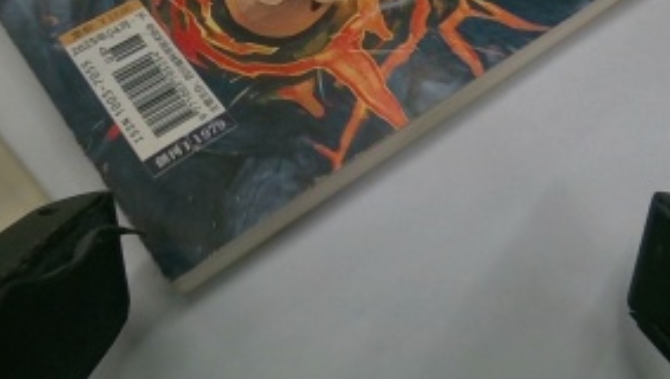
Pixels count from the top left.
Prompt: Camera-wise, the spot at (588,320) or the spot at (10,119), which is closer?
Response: The spot at (588,320).

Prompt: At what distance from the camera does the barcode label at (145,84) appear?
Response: 120 mm.

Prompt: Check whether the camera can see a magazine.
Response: Yes.

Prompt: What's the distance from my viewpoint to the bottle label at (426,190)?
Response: No bottle label in view.

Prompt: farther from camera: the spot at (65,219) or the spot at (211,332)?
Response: The spot at (211,332).

